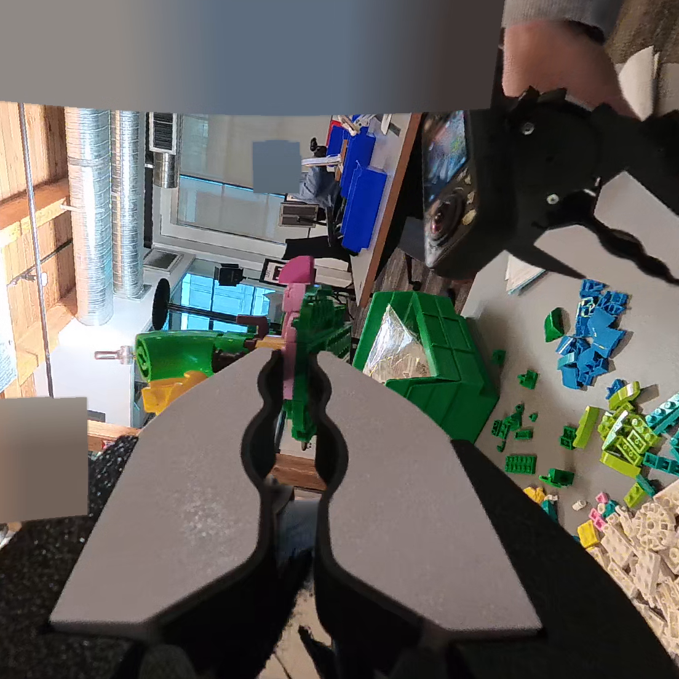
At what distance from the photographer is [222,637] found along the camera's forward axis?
0.214 ft

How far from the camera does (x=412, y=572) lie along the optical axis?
0.224ft

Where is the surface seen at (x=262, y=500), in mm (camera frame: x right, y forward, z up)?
(-13, 77, -27)

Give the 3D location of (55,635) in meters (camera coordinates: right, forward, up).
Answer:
(-0.036, 0.055, -0.037)

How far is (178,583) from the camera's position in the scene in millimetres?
63

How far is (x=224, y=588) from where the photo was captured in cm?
6.3

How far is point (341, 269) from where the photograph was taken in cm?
342.5

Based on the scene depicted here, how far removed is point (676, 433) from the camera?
0.316 m

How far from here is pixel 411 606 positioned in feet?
0.208

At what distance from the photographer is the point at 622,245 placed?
1.037ft

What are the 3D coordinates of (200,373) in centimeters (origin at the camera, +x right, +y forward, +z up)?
(-4.3, 14.5, -1.1)

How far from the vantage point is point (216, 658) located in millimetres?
67

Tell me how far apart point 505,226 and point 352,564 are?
7.79 inches
